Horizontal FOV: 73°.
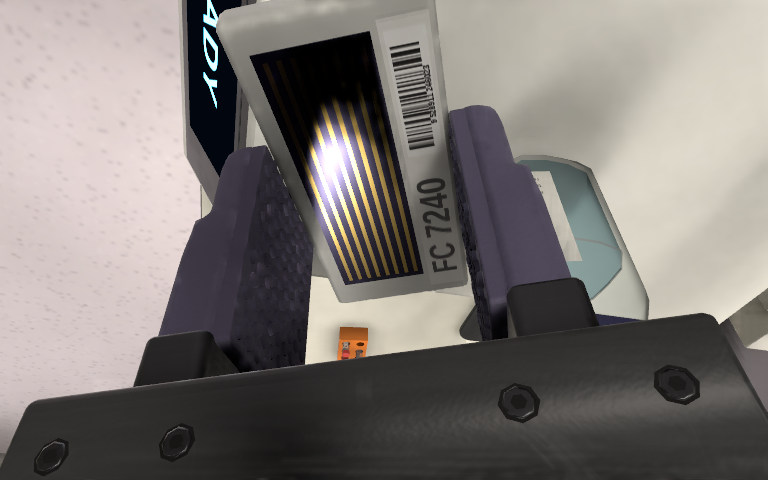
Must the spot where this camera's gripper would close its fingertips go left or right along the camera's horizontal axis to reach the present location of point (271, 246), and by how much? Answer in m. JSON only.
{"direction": "left", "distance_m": 0.021}

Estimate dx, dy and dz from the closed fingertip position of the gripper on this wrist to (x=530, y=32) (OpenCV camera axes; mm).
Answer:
(68, -79, 99)

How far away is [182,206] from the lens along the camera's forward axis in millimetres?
1957

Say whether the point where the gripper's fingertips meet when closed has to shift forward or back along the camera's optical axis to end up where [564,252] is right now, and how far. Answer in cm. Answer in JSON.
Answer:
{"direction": "forward", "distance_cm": 9.9}

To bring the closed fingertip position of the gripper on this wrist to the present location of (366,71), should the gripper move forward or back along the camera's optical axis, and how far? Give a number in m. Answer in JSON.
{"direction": "back", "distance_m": 0.027}

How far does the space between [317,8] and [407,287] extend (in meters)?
0.088

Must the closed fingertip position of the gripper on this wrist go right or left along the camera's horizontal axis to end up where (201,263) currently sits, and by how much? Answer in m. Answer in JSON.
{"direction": "left", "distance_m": 0.031}

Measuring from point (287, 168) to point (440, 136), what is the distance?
0.037 meters

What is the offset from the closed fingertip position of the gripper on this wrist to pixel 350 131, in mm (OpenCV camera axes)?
(-5, -11, -16)

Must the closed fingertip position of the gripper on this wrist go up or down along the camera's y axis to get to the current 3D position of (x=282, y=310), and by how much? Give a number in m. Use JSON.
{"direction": "down", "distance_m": 0.029}

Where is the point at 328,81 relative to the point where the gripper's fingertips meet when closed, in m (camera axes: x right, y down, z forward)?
(-0.009, -0.019, -0.025)

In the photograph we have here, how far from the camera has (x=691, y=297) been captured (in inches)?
15.24

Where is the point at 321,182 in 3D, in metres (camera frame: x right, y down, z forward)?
(-0.015, -0.014, 0.126)

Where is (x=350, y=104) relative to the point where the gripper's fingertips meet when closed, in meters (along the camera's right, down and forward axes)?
(-0.004, -0.015, -0.021)

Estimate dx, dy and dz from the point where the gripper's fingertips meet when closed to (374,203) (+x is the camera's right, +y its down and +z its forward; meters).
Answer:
(0.000, 0.004, 0.001)

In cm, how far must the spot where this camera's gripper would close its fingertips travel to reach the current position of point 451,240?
2.8

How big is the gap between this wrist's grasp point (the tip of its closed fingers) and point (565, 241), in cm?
13.4

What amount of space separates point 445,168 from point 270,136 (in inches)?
1.63

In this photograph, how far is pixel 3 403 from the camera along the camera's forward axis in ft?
10.336

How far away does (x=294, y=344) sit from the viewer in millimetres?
116
